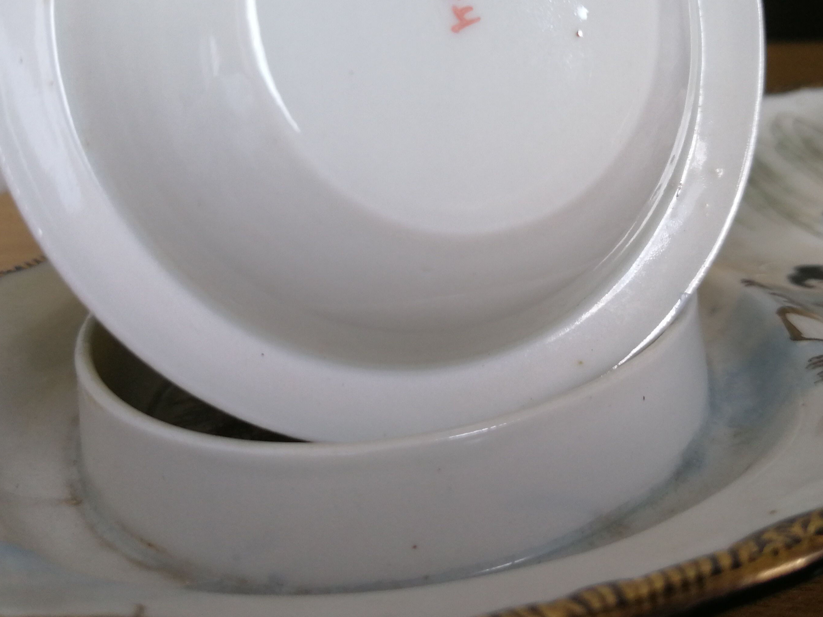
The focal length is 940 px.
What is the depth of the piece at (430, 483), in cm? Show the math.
Endpoints: (81, 436), (705, 420)
True size ≈ 10.1 cm
Apparent size = √((705 − 81)² + (436 − 420)²) = 624 px
Depth = focal length × true size ÷ apparent size = 940 × 10.1 ÷ 624 = 15.2 cm
